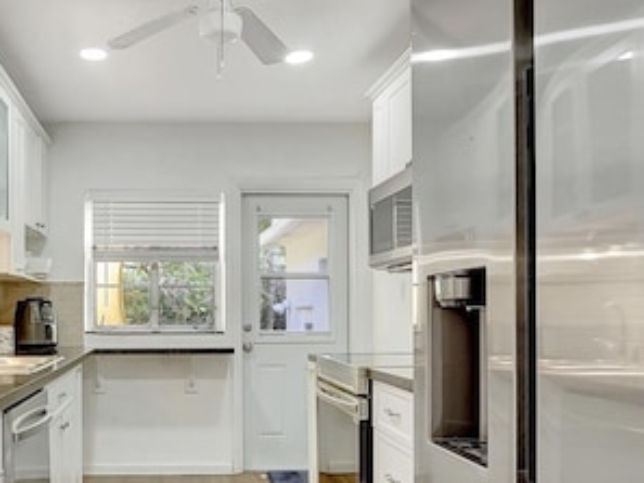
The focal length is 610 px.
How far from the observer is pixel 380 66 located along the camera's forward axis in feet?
11.6

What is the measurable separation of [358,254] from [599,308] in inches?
147

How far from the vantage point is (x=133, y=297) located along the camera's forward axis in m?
4.12

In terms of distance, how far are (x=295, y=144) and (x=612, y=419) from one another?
391 centimetres

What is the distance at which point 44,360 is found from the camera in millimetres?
2822

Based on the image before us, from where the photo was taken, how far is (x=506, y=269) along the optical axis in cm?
93

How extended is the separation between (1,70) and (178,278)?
6.21ft

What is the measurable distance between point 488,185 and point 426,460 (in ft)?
1.70

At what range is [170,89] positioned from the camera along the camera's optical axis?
11.9 feet

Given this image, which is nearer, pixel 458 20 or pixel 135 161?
pixel 458 20

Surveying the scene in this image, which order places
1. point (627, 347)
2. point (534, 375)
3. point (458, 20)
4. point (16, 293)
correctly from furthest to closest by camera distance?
1. point (16, 293)
2. point (458, 20)
3. point (534, 375)
4. point (627, 347)

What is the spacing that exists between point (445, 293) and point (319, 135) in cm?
355

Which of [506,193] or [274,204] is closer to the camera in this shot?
[506,193]

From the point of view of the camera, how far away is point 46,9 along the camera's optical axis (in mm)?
2565

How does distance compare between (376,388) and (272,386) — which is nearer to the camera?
(376,388)

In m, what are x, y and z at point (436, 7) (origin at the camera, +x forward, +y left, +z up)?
(1.21, -0.18, 0.40)

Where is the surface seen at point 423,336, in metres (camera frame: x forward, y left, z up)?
(1.20, -0.18, -0.18)

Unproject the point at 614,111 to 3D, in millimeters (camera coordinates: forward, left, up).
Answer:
(764, -296, 131)

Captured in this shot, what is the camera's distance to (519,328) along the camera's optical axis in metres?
0.91

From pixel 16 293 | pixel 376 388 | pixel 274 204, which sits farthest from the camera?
pixel 274 204

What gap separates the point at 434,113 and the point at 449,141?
0.31 feet

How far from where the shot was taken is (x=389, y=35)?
3.16 meters

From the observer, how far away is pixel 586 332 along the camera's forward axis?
2.53 feet
